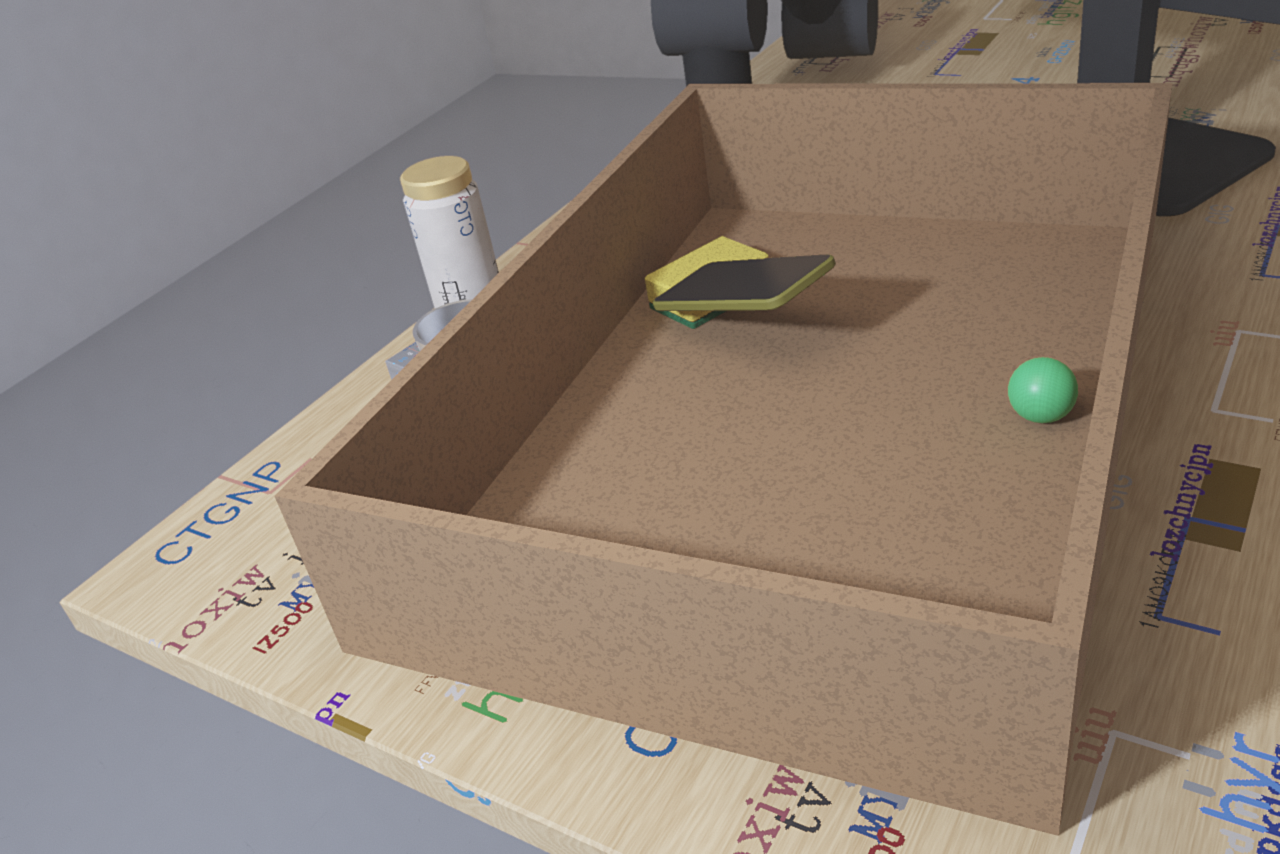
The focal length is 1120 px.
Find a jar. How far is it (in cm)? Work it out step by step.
Pixel: (449, 228)
Edge pixels: (414, 237), (485, 219)
Span in pixels = sqrt((485 - 414)^2 + (237 - 219)^2) = 73 px
Actual span ≈ 5.8 cm
Depth = focal length * actual span / span in pixels = 1120 * 5.8 / 73 = 89.0 cm
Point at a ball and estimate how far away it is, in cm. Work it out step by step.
Pixel: (1043, 390)
Edge pixels: (1008, 390), (1077, 390)
Span in pixels = 1077 - 1008 = 69 px
Actual span ≈ 4.1 cm
Depth = focal length * actual span / span in pixels = 1120 * 4.1 / 69 = 66.6 cm
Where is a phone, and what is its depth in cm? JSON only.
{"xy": [745, 284], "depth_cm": 81.0}
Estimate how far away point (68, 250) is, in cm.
285.2
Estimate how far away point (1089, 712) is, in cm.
55.0
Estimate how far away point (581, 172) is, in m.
3.345
